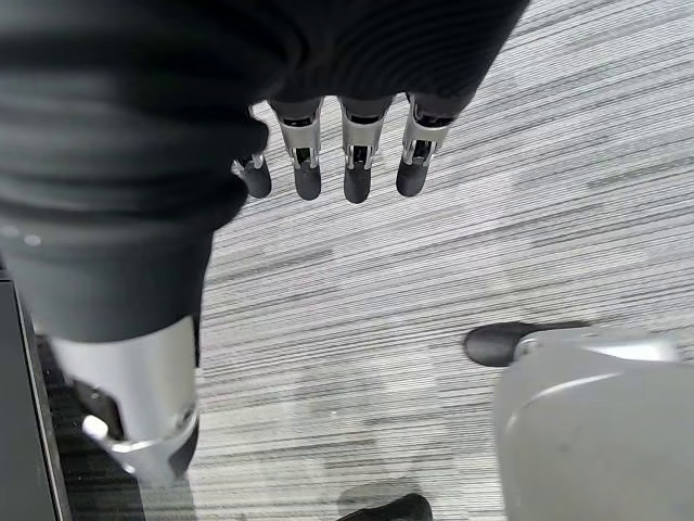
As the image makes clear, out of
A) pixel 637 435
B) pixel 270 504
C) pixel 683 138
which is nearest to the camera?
pixel 637 435

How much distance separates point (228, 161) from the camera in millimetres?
64

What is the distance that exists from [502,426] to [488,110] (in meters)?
0.479

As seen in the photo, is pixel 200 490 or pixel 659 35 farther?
pixel 200 490

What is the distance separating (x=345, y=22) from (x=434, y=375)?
568mm

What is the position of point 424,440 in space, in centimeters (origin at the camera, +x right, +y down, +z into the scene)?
(15.5, 27.0, 57.2)

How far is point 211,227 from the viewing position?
65 mm

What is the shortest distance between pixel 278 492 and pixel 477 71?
739 mm

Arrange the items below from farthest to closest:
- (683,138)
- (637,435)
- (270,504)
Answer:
(270,504) > (683,138) > (637,435)

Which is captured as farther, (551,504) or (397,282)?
(397,282)

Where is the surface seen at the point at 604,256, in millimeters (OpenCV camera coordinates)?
(392, -30, 494)

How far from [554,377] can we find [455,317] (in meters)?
0.308

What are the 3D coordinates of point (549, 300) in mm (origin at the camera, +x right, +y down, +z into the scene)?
(326, 34, 516)

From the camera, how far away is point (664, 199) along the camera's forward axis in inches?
18.59

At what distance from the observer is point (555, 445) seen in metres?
0.209

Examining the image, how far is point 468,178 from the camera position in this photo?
544mm

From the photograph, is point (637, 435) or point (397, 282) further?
point (397, 282)

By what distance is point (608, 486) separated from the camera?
17.7 cm

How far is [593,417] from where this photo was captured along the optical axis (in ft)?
0.667

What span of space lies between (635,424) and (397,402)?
0.420m

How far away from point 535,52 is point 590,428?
1.804 ft

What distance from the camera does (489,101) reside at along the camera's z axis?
533 mm

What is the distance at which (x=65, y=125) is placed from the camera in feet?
0.141
